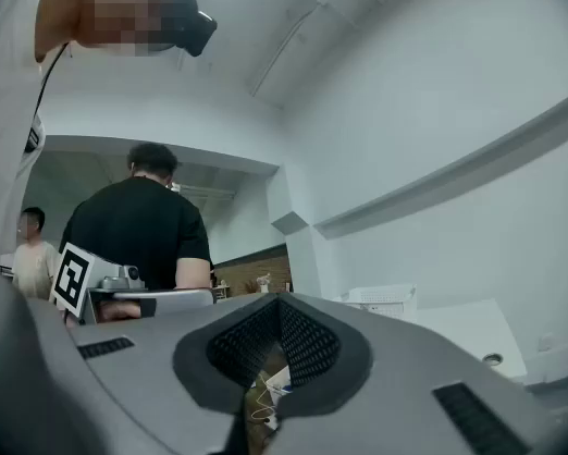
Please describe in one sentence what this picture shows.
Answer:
A wide-angle view over a grey device shows a person in a black T-shirt seen from behind in a white-walled room, with another person in a light shirt at the left and part of someone's raised arm at the upper left.
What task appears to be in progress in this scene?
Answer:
The specific task is not clear, although a hand at the upper left appears to be holding a dark object.
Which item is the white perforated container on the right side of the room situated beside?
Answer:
It is next to a white panel-like surface that has a round hole in it.
Out of the spot at pixel (333,94) and the point at (380,294), which is closer in?
Answer:
the point at (380,294)
Quick one: the spot at pixel (248,157) or the spot at pixel (387,278), which is farther out from the camera?
Answer:
the spot at pixel (248,157)
Now determine: the spot at pixel (296,272) or the spot at pixel (404,165), which is farther from the camera?
Answer:
the spot at pixel (296,272)
Say which is nearer to the lens: the spot at pixel (267,232) or the spot at pixel (386,163).
Answer:
the spot at pixel (386,163)
